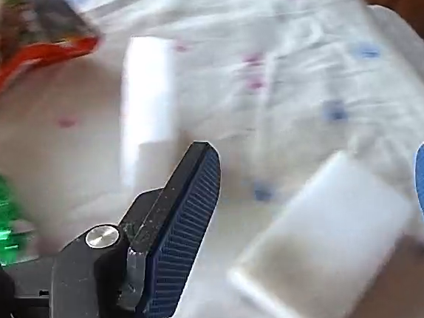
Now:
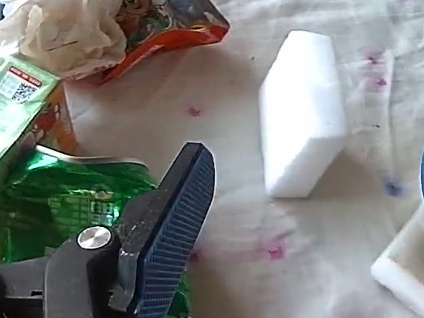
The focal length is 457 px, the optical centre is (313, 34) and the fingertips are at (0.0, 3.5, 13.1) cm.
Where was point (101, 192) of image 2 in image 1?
out of view
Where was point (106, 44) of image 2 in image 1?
out of view
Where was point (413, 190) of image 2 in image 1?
[285, 195]
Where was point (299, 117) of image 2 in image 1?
[141, 125]
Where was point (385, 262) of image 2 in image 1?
[238, 271]
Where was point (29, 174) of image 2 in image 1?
out of view
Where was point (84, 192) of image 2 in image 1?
out of view
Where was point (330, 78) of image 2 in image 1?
[168, 82]
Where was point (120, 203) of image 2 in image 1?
out of view
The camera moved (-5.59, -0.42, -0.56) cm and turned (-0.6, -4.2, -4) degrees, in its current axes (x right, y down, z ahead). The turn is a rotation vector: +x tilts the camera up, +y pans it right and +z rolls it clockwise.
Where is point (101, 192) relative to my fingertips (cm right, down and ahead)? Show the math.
Match in image 1: out of view, so can't triangulate
Depth by eye ≈ 15.0 cm
Right of the camera ≈ -7.9 cm
Down from the camera ≈ 5.9 cm
Offset = (right, down, depth) − fingertips = (-7.9, 5.9, 15.0) − (0.0, 3.5, 13.1) = (-7.9, 2.4, 1.9) cm
If I closed now, would that point be between the fingertips? no
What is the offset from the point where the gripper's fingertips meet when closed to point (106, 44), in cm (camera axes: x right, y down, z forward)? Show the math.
Match in image 1: out of view, so can't triangulate
Depth by eye ≈ 20.1 cm
Right of the camera ≈ -9.8 cm
Down from the camera ≈ 0.5 cm
Offset = (right, down, depth) − fingertips = (-9.8, 0.5, 20.1) − (0.0, 3.5, 13.1) = (-9.8, -3.0, 7.0) cm
If I closed now, would that point be between the fingertips? no
